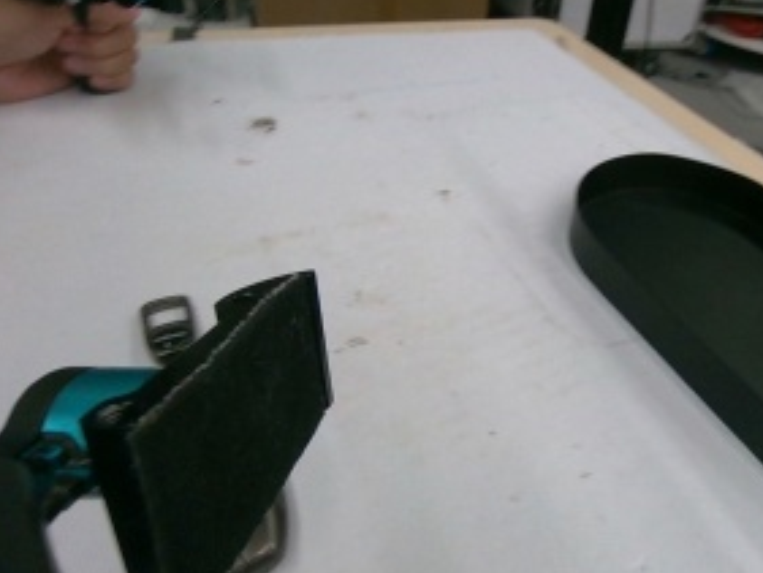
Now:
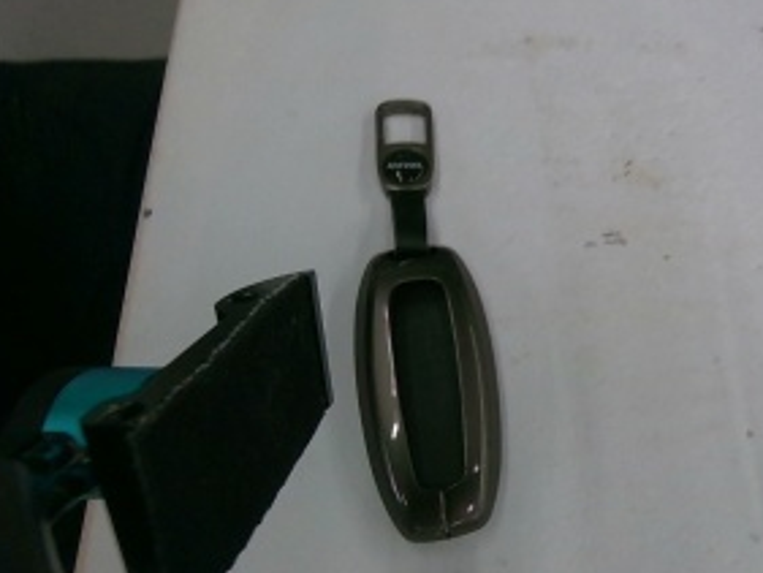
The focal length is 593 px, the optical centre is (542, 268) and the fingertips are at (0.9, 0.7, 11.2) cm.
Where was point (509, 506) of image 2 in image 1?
[305, 545]
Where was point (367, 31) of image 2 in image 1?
[125, 263]
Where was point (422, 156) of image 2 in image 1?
[185, 327]
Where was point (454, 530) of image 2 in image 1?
out of view
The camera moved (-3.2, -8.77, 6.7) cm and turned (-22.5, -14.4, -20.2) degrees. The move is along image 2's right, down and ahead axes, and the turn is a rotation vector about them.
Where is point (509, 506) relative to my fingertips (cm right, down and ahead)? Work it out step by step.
Match in image 1: (305, 545)
Lens distortion: small
With the camera's turn undone = (305, 545) rotated by (22.5, 14.4, 20.2) degrees = (444, 229)
Shift in y = 229 − 506 = -277 px
Pixels from centre = 229 − 268 = -39 px
Depth = (focal length × move down − pixels from centre × move ahead) ÷ shift = (593 × (-8.77) − (-39) × 6.7) ÷ (-277) = (-5200.61 − (-261.3)) ÷ (-277) = -4939.31 ÷ (-277) = 17.8 cm
Right of the camera = (x − centre x) × depth ÷ focal length = (509 − 542) × 17.8 ÷ 593 = -1.0 cm
Down from the camera = (y − centre y) × depth ÷ focal length = (506 − 268) × 17.8 ÷ 593 = 7.1 cm
Offset = (right, down, depth) − fingertips = (-1.0, 7.1, 17.8) − (0.9, 0.7, 11.2) = (-1.9, 6.4, 6.6) cm
Between the fingers? no
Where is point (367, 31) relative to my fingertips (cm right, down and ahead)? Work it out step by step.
Match in image 1: (125, 263)
Lens distortion: small
With the camera's turn undone = (125, 263) rotated by (22.5, 14.4, 20.2) degrees = (347, -86)
Shift in y = -86 − 31 = -117 px
Pixels from centre = -86 − 268 = -354 px
Depth = (focal length × move down − pixels from centre × move ahead) ÷ shift = (593 × (-8.77) − (-354) × 6.7) ÷ (-117) = (-5200.61 − (-2371.8)) ÷ (-117) = -2828.81 ÷ (-117) = 24.2 cm
Right of the camera = (x − centre x) × depth ÷ focal length = (367 − 542) × 24.2 ÷ 593 = -7.1 cm
Down from the camera = (y − centre y) × depth ÷ focal length = (31 − 268) × 24.2 ÷ 593 = -9.7 cm
Offset = (right, down, depth) − fingertips = (-7.1, -9.7, 24.2) − (0.9, 0.7, 11.2) = (-8.0, -10.4, 13.0) cm
Between the fingers? no
